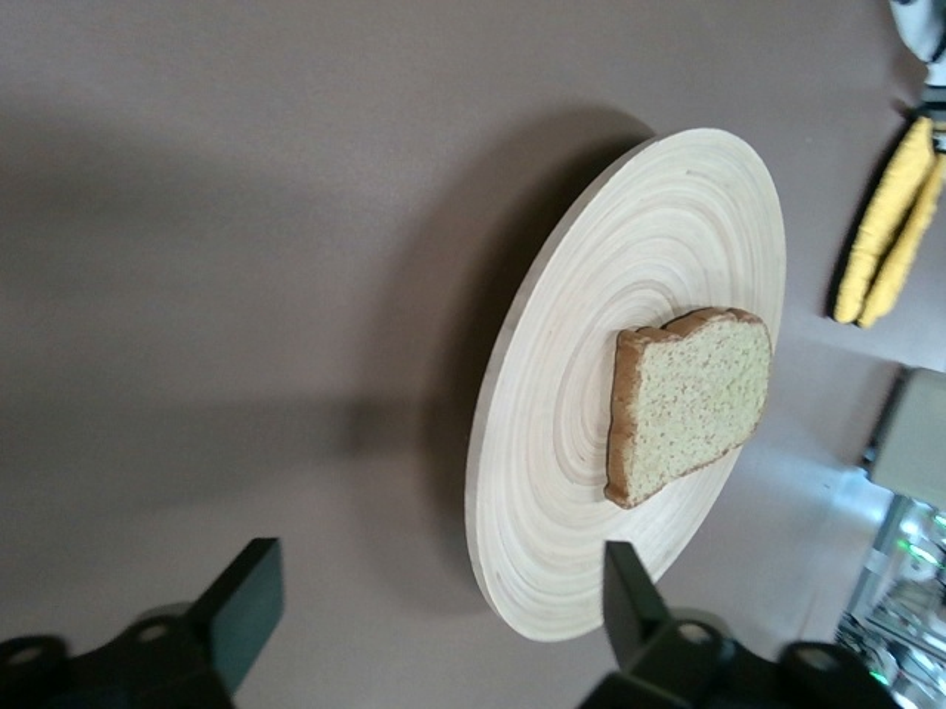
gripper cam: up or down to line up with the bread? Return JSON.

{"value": "up"}

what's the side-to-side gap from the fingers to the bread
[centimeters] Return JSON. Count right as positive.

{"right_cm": 15}

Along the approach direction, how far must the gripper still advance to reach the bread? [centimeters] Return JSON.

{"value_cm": 21}

